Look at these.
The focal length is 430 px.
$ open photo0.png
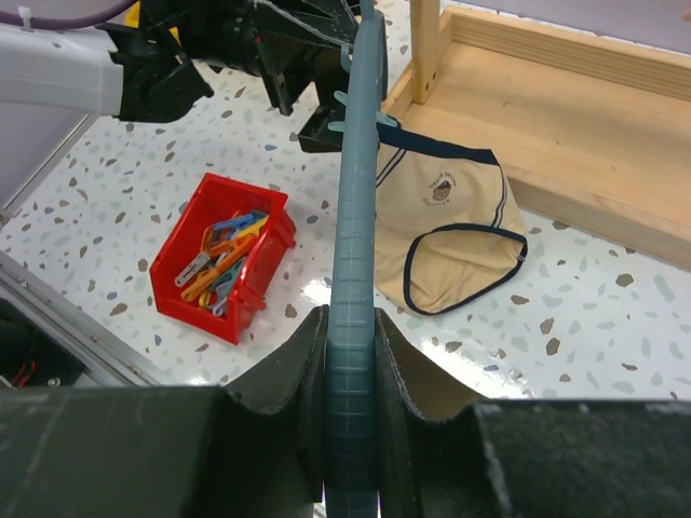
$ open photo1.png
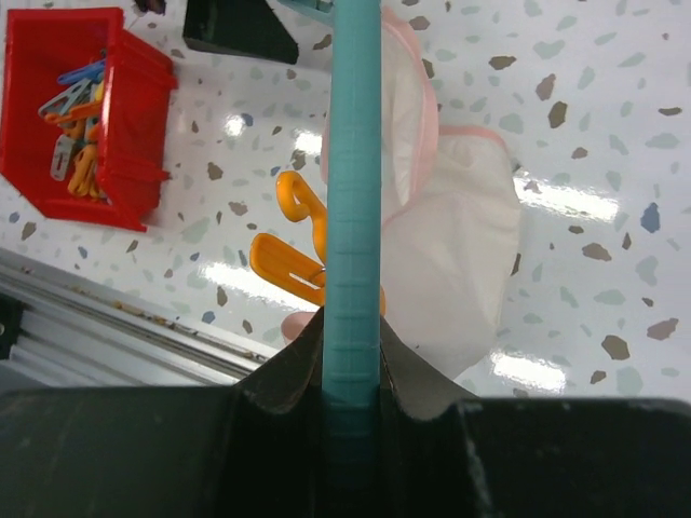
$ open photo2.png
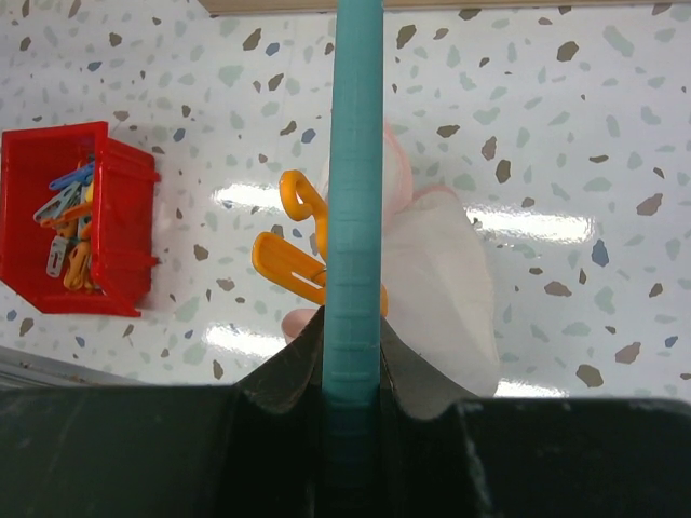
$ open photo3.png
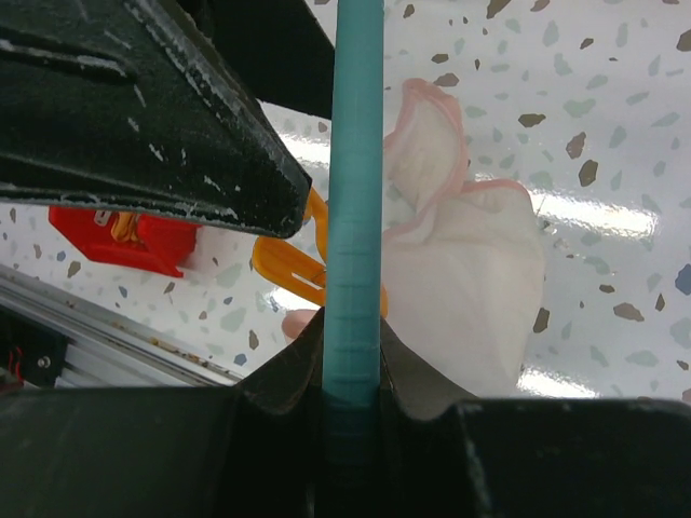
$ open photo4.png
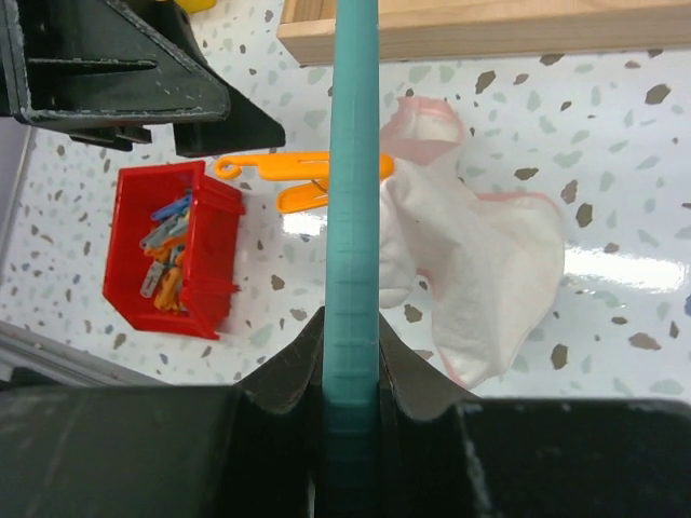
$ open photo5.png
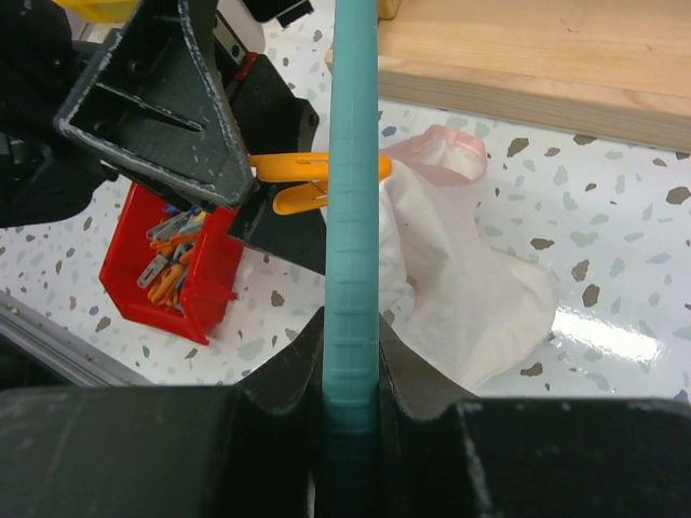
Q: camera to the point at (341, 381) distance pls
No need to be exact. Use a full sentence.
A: Measured from the camera, the point at (341, 381) is 3 inches away.
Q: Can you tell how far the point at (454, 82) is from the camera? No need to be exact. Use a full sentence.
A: From the viewpoint of this photo, the point at (454, 82) is 16 inches away.
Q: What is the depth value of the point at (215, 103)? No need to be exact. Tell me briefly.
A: The depth of the point at (215, 103) is 6 inches.
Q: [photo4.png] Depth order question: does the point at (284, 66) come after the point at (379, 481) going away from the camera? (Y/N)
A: Y.
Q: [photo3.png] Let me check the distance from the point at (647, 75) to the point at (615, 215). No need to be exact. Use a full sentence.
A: The distance separating the point at (647, 75) and the point at (615, 215) is roughly 4 inches.
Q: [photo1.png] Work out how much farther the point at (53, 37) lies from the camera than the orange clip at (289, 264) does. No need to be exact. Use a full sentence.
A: With the orange clip at (289, 264) set to zero depth, the point at (53, 37) sits at 9 inches.
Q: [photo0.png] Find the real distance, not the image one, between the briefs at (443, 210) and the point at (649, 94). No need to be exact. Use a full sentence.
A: The 3D distance between the briefs at (443, 210) and the point at (649, 94) comes to 13 inches.
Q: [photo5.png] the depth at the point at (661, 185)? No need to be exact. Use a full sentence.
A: Looking through the camera, the point at (661, 185) is about 14 inches away.
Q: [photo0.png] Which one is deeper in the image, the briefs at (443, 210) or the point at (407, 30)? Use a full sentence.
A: Looking at the point at (407, 30) and the briefs at (443, 210), the one further back is the point at (407, 30).
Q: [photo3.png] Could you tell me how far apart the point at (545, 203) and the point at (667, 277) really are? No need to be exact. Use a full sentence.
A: The point at (545, 203) and the point at (667, 277) are 4 inches apart.
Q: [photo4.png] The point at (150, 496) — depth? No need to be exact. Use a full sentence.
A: Seen from the camera, the point at (150, 496) lies at a depth of 1 inch.
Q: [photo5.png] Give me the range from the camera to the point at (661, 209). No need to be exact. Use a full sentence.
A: The camera sees the point at (661, 209) at a depth of 14 inches.
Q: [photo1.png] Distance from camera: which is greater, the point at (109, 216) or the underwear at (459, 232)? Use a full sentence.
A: Between the underwear at (459, 232) and the point at (109, 216), the one that lies farther from the camera is the point at (109, 216).
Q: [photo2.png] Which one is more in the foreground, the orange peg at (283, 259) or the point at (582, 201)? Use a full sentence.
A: Checking the orange peg at (283, 259) against the point at (582, 201), the one with less depth is the orange peg at (283, 259).
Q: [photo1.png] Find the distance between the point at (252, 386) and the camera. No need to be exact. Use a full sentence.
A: The camera is separated from the point at (252, 386) by 3 inches.
